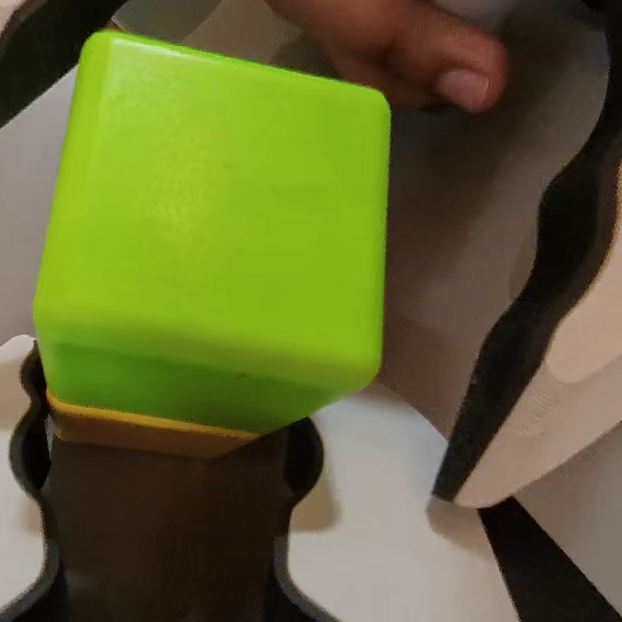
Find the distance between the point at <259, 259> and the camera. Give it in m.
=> About 0.074 m from the camera.
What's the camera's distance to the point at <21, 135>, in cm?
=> Roughly 15.7 cm from the viewpoint.
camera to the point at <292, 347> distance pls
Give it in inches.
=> The camera is 2.8 in from the point at <292, 347>.
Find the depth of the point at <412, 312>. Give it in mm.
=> Roughly 182 mm from the viewpoint.
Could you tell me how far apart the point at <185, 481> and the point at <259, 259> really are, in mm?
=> roughly 87 mm
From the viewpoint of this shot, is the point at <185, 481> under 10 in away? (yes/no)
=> Yes
